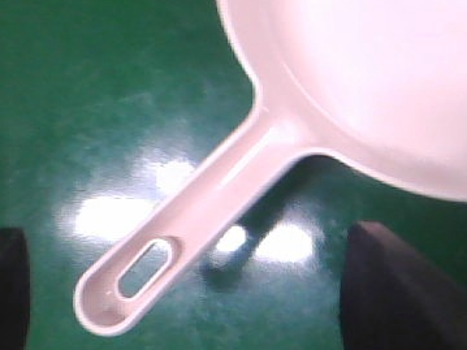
Q: Measure the width of the handle seen at (x=266, y=143) from the image. A rough figure will do. Spell it out.
A: three centimetres
Q: Along its longest axis, how long is the handle seen at (x=266, y=143)? A rough figure will do. Spell it out.
A: twelve centimetres
Q: How far away does the handle seen at (x=266, y=143) sit from the point where this was shot? A rough figure will do. Spell it out.
A: twenty-nine centimetres
